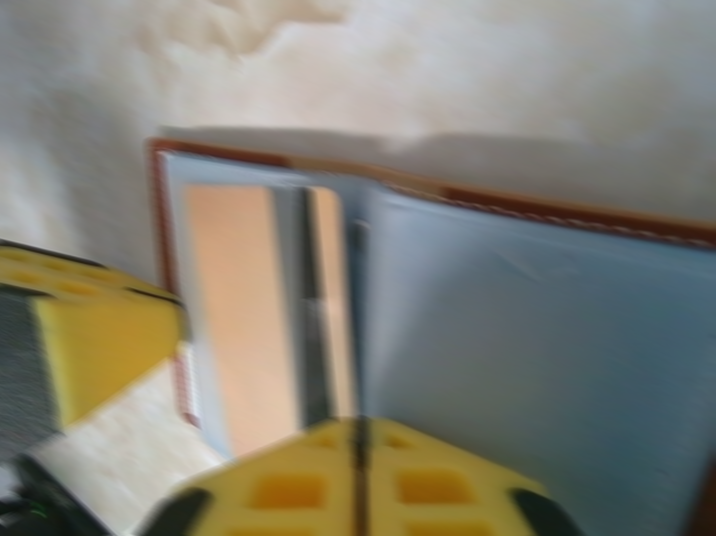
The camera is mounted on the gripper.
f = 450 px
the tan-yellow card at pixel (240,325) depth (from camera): 11.6 cm
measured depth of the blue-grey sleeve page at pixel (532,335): 6.9 cm
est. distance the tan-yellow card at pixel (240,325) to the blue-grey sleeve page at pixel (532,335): 7.4 cm
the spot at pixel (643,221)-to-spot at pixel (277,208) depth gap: 3.0 cm
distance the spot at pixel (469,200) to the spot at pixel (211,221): 6.6 cm
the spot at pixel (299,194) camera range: 9.1 cm
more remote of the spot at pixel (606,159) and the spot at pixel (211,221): the spot at pixel (211,221)
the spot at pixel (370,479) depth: 6.7 cm
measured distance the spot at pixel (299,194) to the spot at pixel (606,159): 5.5 cm
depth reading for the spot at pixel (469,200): 7.8 cm
